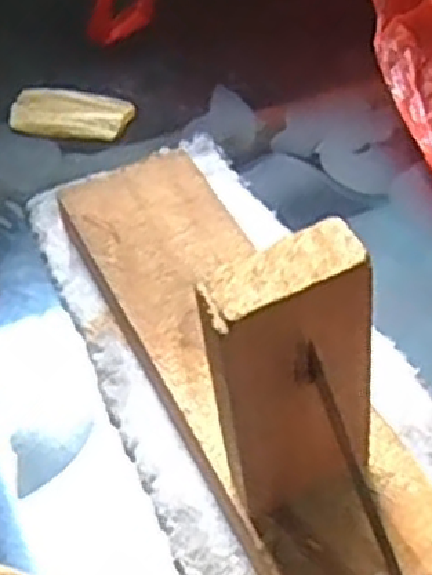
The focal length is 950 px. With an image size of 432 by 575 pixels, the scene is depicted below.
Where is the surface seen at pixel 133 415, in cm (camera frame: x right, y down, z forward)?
(-2.9, 4.5, 35.5)

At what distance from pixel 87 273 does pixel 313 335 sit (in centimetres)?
16.9

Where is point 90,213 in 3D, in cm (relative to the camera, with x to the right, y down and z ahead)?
(-5.1, -3.1, 39.7)

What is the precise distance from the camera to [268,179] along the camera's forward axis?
456 millimetres

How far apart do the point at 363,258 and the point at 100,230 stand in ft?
0.57

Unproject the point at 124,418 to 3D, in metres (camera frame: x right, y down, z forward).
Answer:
(-0.032, 0.046, 0.355)

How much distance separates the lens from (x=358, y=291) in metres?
0.24

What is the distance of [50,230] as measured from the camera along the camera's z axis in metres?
0.42

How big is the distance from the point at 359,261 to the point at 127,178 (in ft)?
0.63

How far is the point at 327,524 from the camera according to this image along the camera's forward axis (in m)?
0.30

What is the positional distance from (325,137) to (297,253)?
8.91 inches

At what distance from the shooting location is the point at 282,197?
17.86 inches

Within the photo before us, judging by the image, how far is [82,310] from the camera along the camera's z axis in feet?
1.28

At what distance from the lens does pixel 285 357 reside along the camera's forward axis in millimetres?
253

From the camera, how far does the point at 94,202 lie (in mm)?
401

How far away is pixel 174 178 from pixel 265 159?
66 mm

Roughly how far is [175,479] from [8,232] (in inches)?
5.91

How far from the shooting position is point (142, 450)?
344mm
